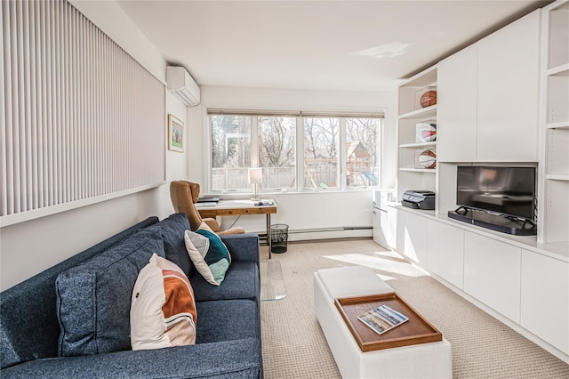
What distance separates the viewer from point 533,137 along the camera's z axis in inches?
88.5

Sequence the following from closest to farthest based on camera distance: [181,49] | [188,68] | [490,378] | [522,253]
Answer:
[490,378] < [522,253] < [181,49] < [188,68]

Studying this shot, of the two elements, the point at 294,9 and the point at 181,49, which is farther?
the point at 181,49

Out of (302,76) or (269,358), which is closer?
(269,358)

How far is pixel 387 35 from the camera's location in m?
2.80

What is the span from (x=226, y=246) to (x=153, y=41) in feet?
6.86

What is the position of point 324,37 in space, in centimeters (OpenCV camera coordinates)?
(38, -143, 285)

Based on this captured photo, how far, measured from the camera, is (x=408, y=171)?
410 centimetres

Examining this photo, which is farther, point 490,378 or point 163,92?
point 163,92

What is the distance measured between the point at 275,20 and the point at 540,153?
2255 millimetres

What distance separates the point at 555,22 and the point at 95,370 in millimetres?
3259

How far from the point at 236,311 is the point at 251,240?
1.00m

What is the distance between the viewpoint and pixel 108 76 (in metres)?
2.03

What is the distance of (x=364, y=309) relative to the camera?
1.83 meters

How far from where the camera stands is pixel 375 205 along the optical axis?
15.8ft

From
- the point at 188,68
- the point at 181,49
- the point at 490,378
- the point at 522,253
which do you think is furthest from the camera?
the point at 188,68

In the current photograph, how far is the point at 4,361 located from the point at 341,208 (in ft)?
14.5

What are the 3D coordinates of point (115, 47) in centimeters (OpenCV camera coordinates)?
(-120, -101, 215)

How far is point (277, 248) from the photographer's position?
4.45 metres

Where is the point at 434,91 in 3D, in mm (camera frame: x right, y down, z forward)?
(1751, -1148, 3539)

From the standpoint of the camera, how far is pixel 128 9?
2303 mm

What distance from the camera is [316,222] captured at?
194 inches

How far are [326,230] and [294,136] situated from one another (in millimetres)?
1620
